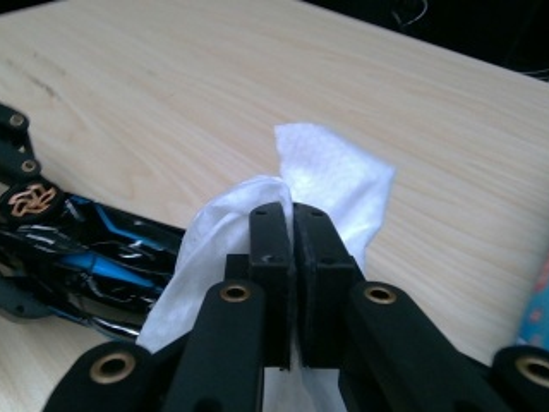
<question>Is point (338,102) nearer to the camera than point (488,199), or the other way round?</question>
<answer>point (488,199)</answer>
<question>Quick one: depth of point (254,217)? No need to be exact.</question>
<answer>roughly 9 cm</answer>
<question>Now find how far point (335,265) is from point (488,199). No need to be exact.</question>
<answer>roughly 22 cm</answer>
